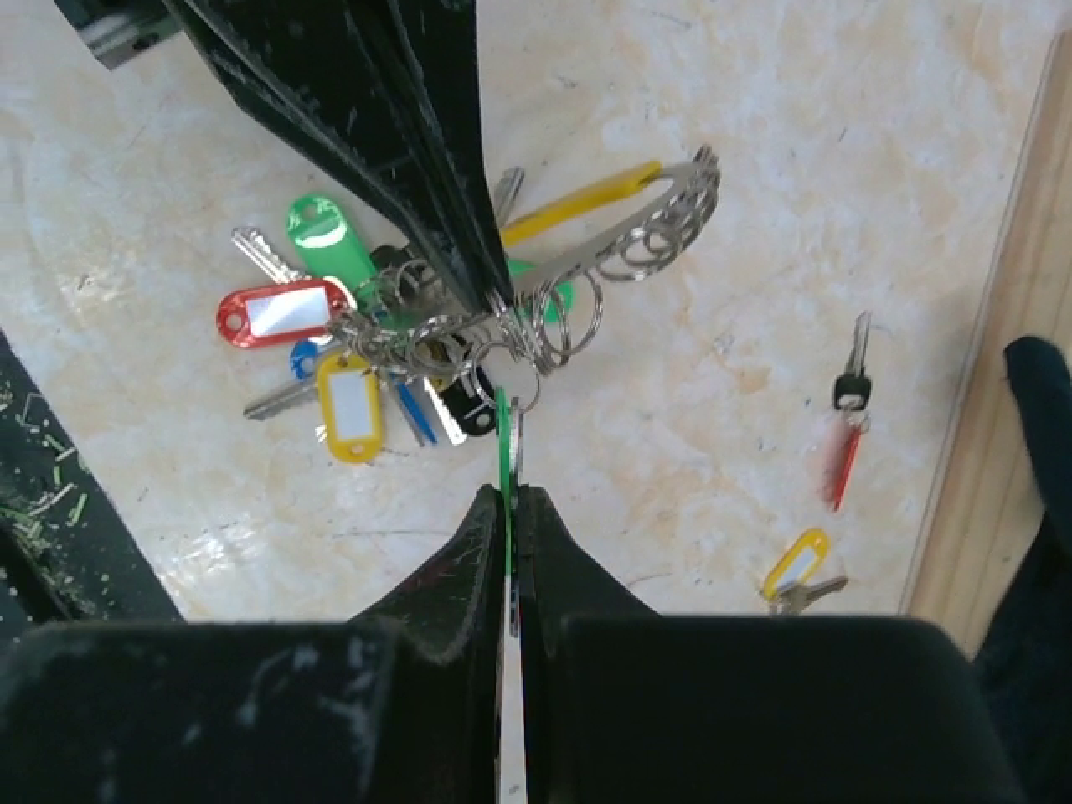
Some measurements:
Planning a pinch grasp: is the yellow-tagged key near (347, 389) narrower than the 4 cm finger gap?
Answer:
Yes
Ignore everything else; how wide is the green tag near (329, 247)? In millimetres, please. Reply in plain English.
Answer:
The green tag near (329, 247) measures 22 mm across.
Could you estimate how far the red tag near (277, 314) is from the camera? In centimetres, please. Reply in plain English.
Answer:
Seen from the camera, the red tag near (277, 314) lies at a depth of 25.1 cm.
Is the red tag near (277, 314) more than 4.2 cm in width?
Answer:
No
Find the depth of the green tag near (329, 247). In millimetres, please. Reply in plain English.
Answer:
The distance between the lens and the green tag near (329, 247) is 250 mm.
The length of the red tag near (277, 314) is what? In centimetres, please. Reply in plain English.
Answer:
Lengthwise, the red tag near (277, 314) comes in at around 4.9 cm.
